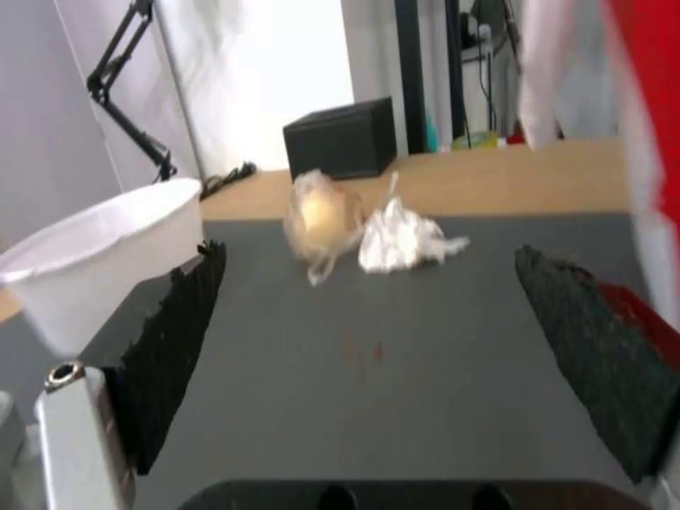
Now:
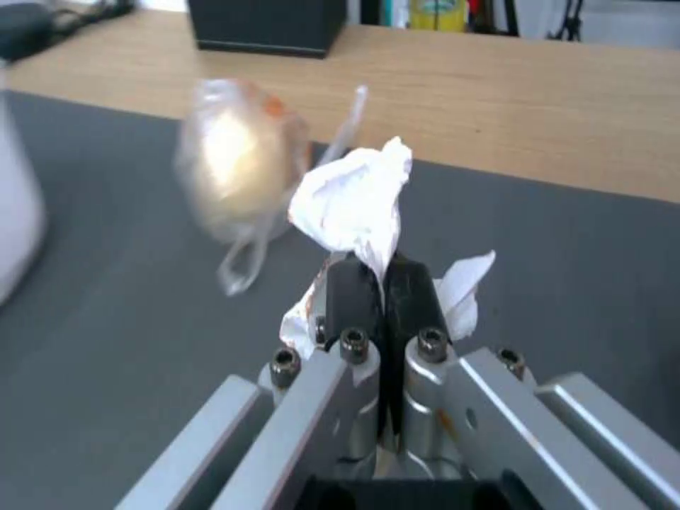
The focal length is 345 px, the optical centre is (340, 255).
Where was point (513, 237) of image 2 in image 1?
[499, 243]
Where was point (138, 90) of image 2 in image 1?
[258, 209]
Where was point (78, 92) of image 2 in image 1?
[222, 215]
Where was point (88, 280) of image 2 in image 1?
[234, 286]
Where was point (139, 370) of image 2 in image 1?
[262, 316]
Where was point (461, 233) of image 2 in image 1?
[463, 245]
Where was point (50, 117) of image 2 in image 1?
[209, 225]
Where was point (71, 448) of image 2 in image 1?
[228, 345]
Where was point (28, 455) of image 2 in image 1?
[208, 348]
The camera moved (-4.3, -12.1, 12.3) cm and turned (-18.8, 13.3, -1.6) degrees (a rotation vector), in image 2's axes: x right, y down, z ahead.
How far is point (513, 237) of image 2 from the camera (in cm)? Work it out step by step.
Match in image 1: (499, 243)
Lens distortion: small
Corrected for the turn = (499, 243) rotated by (18.8, -13.3, 1.6) degrees = (418, 133)
Shift in y = 133 - 237 = -104 px
Pixels from centre = 133 - 255 = -122 px
Depth = (focal length × move down - pixels from centre × move ahead) / shift = (345 × (-12.1) - (-122) × 12.3) / (-104) = (-4174.5 - (-1500.6)) / (-104) = -2673.9 / (-104) = 25.7 cm
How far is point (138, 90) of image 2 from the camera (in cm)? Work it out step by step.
Match in image 1: (258, 209)
Lens distortion: small, but non-square pixels can throw off triangulation
Depth ≈ 44.1 cm
